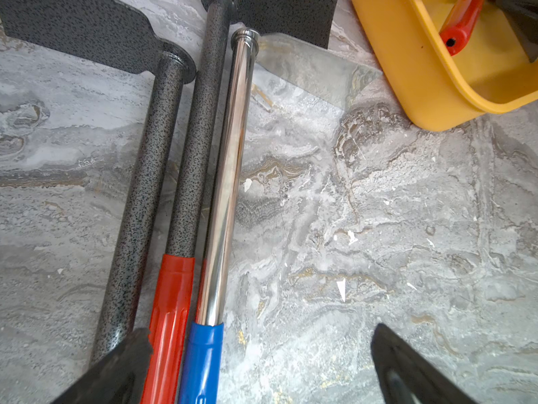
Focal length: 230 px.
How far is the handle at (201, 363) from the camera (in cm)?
15.3
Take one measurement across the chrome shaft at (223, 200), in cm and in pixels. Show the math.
Actual span ≈ 23.9 cm
Edge pixels: (208, 325), (246, 28)
Span in pixels = √((246 − 208)² + (325 − 28)²) = 299 px
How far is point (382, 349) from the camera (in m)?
0.086
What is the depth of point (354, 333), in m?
0.212
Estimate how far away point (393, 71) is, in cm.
25.8
